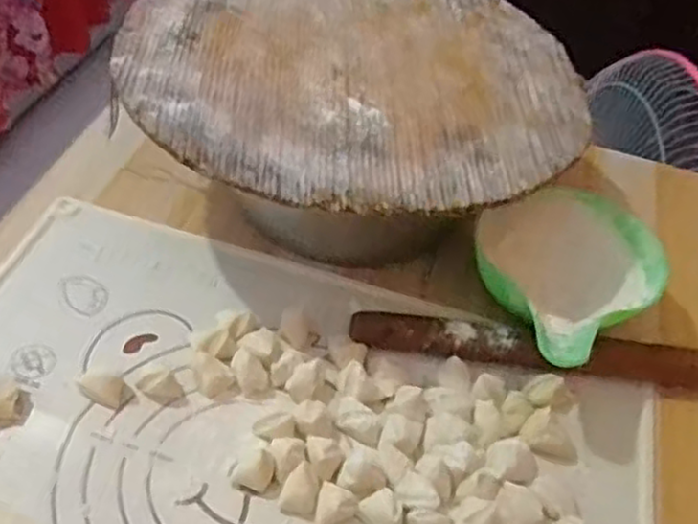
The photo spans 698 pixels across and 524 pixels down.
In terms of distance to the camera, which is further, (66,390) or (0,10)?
(0,10)

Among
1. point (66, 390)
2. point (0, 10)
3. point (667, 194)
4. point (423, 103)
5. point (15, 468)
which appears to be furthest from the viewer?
point (0, 10)

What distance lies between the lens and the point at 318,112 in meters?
0.533

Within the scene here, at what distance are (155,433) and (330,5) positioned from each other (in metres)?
0.393

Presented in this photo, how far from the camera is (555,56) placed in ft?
2.117

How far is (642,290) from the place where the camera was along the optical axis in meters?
0.574

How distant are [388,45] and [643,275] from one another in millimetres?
269

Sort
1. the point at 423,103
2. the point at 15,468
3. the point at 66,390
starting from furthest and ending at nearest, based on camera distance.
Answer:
the point at 423,103 > the point at 66,390 > the point at 15,468

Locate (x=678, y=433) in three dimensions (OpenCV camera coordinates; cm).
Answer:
(23.9, 12.7, 53.7)

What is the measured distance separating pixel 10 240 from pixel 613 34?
837 mm

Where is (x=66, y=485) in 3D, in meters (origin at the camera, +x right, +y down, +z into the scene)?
(-0.178, 0.140, 0.432)

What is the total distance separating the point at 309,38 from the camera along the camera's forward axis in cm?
59.9

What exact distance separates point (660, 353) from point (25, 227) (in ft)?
1.699

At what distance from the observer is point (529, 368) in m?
0.543

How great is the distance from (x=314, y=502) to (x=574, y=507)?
0.171 meters

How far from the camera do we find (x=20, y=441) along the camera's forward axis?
1.486ft

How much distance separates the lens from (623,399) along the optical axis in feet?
1.816

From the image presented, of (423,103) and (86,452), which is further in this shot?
(423,103)

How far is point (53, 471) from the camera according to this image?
438 millimetres

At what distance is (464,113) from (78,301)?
0.323 metres

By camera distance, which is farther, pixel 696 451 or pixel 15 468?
pixel 696 451

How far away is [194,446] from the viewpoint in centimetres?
46.6

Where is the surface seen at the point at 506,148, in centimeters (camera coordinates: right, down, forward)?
(11.0, -7.8, 53.8)
